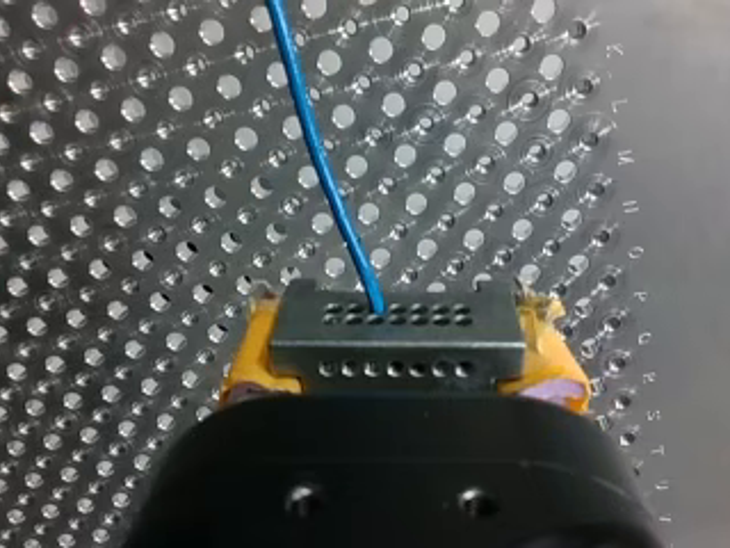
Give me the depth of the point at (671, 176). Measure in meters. 0.290
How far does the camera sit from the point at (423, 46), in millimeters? 274
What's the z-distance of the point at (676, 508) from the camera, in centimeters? 35.0
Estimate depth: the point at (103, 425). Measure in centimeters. 33.6
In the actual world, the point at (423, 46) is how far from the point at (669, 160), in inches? 4.5
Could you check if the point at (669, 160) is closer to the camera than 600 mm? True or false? True.
